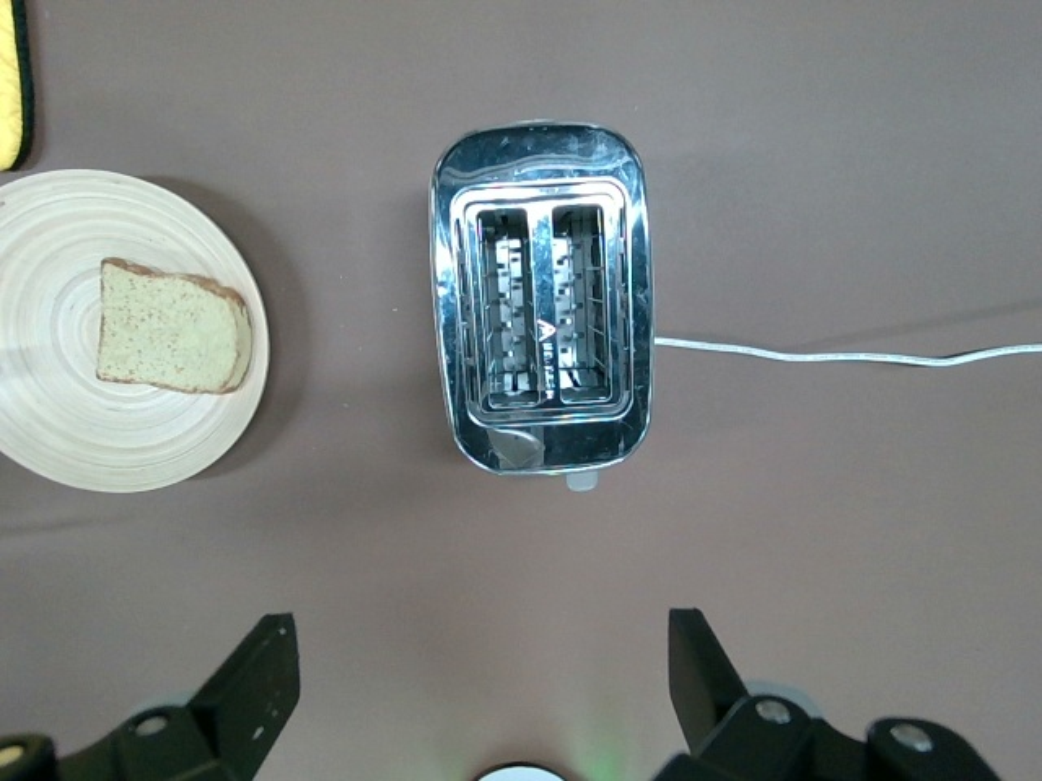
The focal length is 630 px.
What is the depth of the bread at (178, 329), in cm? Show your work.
True span ~ 14.9 cm
Opposite edges: (101, 318), (251, 340)
Span in pixels = sqrt((251 - 101)**2 + (340 - 318)**2) = 152 px
Distance from the camera = focal length * true span / span in pixels = 630 * 14.9 / 152 = 61.8 cm
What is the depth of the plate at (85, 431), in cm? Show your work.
True span ~ 29.4 cm
Opposite edges: (134, 179), (134, 490)
Span in pixels = 490 - 179 = 311 px
Distance from the camera = focal length * true span / span in pixels = 630 * 29.4 / 311 = 59.6 cm
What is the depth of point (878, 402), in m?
0.649
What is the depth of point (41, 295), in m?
0.597
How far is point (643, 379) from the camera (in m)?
0.458
